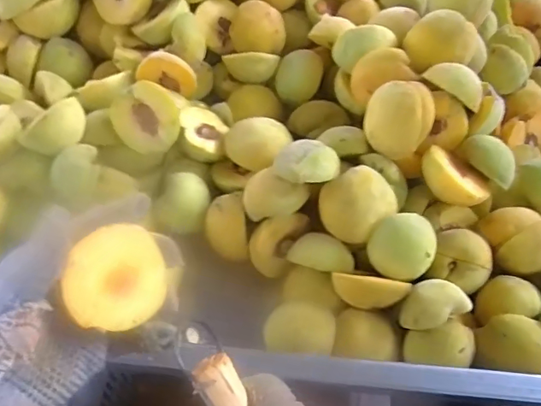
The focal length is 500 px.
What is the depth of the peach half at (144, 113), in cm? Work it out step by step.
Edges: (144, 81), (144, 154)
Physical size ≈ 6.8 cm
Apparent size = 154 - 81 = 73 px
Distance from the camera = focal length * physical size / apparent size = 500 * 6.8 / 73 = 46.6 cm
